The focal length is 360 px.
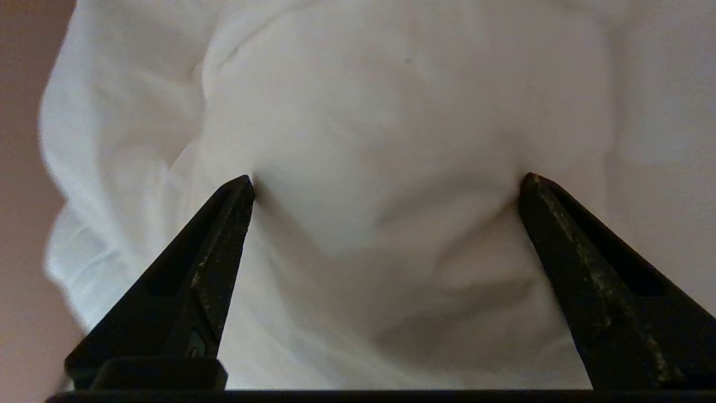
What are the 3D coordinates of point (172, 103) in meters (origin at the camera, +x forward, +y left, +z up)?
(0.301, 0.155, 0.083)

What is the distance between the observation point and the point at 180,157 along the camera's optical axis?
288 millimetres

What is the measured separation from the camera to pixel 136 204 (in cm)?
28.2

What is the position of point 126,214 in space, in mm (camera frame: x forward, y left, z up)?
(285, 184, -9)

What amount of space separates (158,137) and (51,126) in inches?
5.15

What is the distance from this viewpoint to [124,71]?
0.29 meters

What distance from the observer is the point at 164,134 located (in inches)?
11.66

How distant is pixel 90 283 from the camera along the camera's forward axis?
66.8 centimetres

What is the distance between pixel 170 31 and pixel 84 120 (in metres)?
0.10

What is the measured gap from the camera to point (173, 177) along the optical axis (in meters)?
0.28

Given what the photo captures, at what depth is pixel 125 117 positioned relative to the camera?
11.38 inches

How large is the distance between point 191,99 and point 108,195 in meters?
0.10

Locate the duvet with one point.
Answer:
(386, 112)

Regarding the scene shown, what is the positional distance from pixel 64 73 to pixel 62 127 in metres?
0.05

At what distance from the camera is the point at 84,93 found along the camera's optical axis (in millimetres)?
296
